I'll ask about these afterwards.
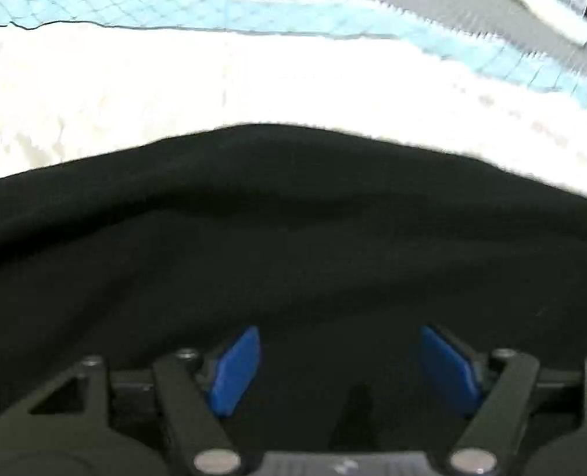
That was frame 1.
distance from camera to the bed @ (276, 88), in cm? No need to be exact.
32 centimetres

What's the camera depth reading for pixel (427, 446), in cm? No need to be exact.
18 centimetres

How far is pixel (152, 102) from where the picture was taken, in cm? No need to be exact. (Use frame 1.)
29 centimetres

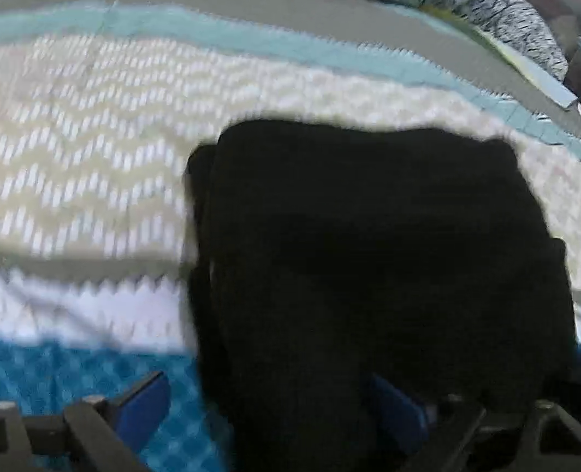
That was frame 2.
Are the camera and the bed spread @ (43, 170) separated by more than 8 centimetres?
Yes

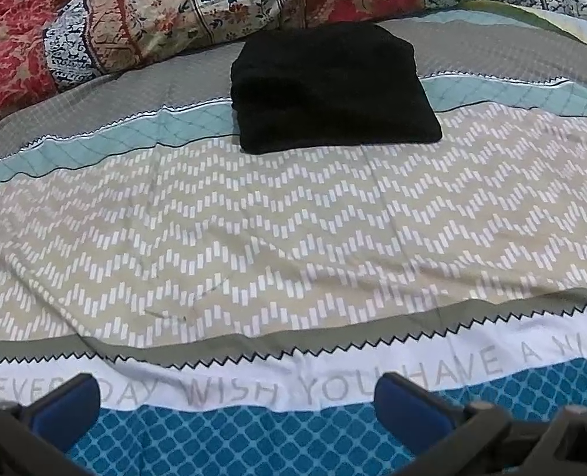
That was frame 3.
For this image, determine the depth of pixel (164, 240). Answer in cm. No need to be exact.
36 centimetres

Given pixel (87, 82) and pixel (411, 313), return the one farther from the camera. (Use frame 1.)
Pixel (87, 82)

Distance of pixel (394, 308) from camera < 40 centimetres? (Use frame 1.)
Yes

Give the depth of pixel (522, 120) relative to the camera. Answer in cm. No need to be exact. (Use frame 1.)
35 centimetres

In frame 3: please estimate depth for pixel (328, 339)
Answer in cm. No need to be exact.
28 centimetres

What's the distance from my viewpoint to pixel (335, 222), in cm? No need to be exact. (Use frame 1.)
24 centimetres

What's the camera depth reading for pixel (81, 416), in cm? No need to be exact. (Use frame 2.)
8 centimetres

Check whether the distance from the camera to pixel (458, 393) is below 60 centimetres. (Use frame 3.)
Yes

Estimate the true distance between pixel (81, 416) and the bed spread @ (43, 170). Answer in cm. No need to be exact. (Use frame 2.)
17 centimetres

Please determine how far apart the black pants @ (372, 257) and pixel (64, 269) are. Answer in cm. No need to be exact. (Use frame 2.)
14 centimetres

